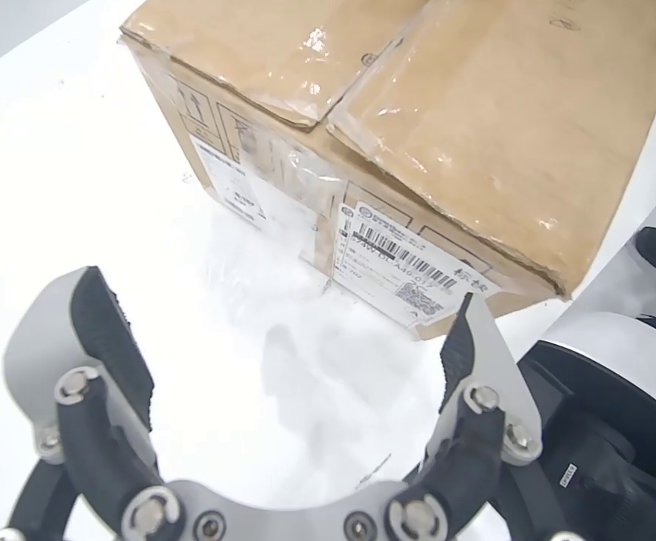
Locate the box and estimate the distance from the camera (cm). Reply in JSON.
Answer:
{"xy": [494, 93], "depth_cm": 16.3}

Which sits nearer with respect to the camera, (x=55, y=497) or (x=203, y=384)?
(x=55, y=497)

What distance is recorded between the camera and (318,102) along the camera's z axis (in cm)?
16.2

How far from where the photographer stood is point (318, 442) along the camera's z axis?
0.27 m

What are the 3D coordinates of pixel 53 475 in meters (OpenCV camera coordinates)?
(-0.058, 0.043, 0.065)

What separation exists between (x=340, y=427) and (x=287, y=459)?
0.05 metres

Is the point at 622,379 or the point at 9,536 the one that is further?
the point at 622,379

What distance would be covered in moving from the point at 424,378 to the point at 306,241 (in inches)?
5.69

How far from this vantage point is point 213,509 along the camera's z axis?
58mm

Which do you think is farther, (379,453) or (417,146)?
(379,453)

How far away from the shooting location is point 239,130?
0.18 meters

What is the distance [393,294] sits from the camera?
24.4cm

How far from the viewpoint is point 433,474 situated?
72 millimetres

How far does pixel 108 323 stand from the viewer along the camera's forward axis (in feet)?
0.31

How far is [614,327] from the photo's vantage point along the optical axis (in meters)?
0.63

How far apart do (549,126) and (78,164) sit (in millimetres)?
378

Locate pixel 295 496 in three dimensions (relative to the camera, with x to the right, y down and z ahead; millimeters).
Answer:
(-24, 167, 252)

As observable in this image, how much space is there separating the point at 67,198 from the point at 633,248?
1.34 meters
